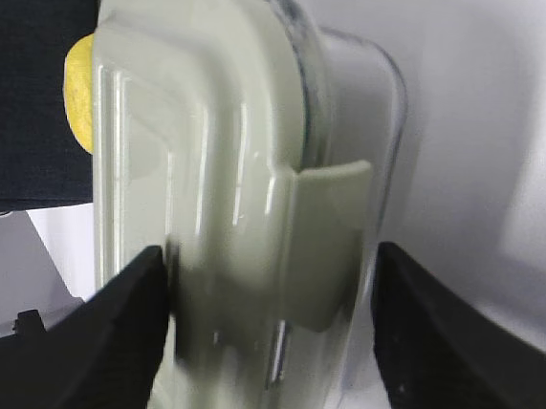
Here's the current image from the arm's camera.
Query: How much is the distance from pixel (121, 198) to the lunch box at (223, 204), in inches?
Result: 2.4 in
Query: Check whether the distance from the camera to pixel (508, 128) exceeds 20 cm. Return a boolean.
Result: false
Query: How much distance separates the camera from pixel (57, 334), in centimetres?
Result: 8.2 cm
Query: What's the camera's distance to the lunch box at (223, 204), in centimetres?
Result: 9.8 cm
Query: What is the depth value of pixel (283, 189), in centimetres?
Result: 8.9 cm
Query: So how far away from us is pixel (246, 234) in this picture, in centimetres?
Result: 9.6 cm
